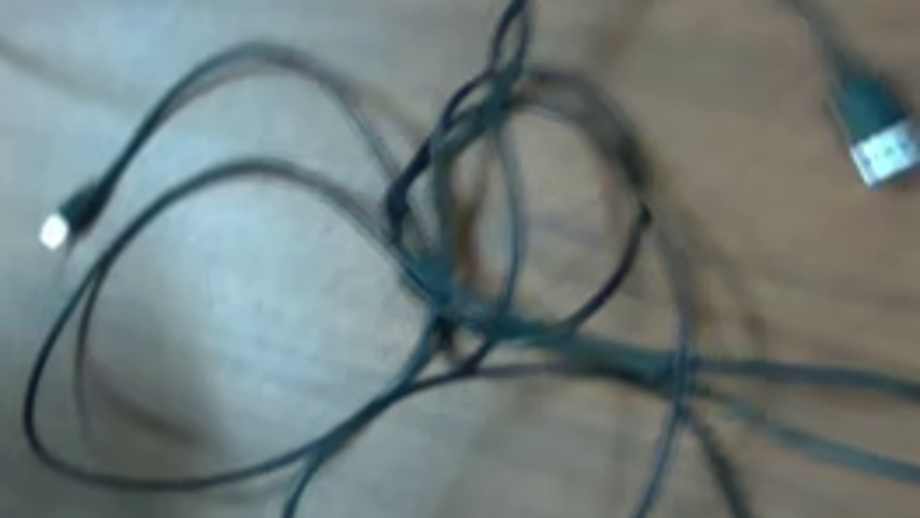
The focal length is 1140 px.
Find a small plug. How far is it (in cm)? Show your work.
Location: (872, 113)
Opposite edges: (848, 70), (901, 176)
Size in pixels = sqrt((901 - 848)**2 + (176 - 70)**2) = 119 px
Real size ~ 3.4 cm
Depth = focal length * real size / size in pixels = 1140 * 3.4 / 119 = 32.6 cm
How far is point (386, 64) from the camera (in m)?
0.384
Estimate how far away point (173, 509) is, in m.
0.393
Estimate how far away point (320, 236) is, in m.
0.384
